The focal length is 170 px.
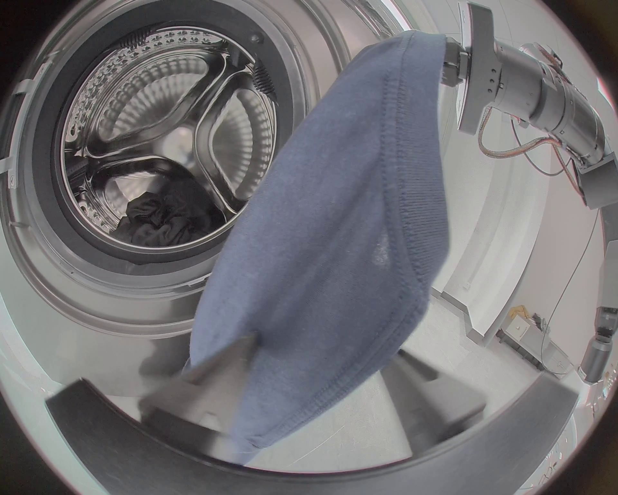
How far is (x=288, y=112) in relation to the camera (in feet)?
0.498

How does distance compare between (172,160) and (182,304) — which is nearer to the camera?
(182,304)

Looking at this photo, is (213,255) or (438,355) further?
(438,355)

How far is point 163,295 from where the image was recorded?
0.147 meters

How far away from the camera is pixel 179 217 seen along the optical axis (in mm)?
283

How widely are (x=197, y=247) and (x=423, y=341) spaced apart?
1.146 meters

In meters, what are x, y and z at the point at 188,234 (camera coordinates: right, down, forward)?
(-0.233, -0.024, 0.281)

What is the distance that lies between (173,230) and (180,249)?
0.343 ft

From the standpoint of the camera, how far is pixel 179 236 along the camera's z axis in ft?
0.867

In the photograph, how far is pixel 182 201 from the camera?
0.330 metres

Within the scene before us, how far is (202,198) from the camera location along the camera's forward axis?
372 millimetres

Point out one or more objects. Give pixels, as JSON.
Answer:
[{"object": "hem", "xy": [422, 235]}]

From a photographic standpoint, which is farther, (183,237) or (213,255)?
(183,237)

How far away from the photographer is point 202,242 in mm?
212

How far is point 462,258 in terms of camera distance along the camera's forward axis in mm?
1585

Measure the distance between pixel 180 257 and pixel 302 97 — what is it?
243mm

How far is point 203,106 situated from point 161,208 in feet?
0.810

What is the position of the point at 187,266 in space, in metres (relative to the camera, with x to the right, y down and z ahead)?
(-0.135, 0.023, 0.161)
